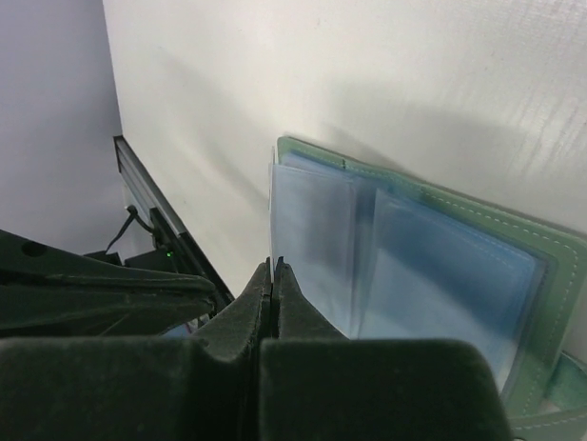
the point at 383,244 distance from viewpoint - 16 cm
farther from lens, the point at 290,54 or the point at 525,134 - the point at 290,54
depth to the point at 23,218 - 64 cm
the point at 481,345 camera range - 14 cm
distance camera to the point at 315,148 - 20 cm
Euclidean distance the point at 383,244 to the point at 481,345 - 5 cm
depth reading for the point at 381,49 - 15 cm
